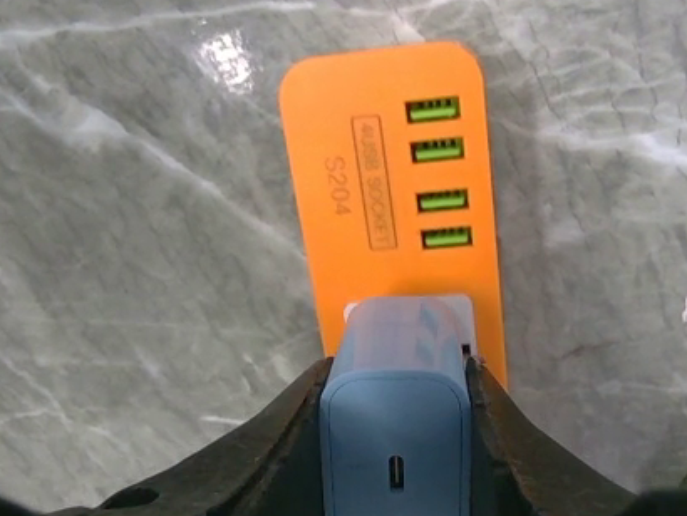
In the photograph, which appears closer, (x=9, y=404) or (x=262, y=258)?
(x=262, y=258)

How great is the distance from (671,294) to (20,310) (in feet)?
0.68

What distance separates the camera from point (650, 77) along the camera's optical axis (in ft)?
0.56

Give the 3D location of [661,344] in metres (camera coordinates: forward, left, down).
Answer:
(0.192, -0.098, 0.026)

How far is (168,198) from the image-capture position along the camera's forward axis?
0.21 metres

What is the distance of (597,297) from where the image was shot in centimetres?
19.1

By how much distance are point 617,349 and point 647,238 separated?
0.119ft

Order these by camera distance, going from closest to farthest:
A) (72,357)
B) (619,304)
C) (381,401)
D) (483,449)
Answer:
(483,449) < (381,401) < (619,304) < (72,357)

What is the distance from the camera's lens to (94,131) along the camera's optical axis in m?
0.20

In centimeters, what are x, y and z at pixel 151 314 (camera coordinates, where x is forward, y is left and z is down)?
(22.2, 6.1, 1.8)

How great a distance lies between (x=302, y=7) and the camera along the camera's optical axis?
18.3 centimetres

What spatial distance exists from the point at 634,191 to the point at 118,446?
194 millimetres

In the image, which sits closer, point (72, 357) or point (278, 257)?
point (278, 257)

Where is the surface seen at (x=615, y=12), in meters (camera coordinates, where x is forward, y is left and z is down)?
(0.167, -0.071, -0.064)

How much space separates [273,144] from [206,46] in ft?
0.10

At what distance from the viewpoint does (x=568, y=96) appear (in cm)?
17.6

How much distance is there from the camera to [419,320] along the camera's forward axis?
0.14 m

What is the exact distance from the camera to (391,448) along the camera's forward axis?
11.7 centimetres

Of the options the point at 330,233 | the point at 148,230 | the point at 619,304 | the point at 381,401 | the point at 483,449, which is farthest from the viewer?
the point at 148,230

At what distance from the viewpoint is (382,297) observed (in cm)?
15.4

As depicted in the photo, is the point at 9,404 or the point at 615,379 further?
the point at 9,404

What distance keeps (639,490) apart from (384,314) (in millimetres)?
130

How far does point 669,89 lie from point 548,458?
12.6 centimetres
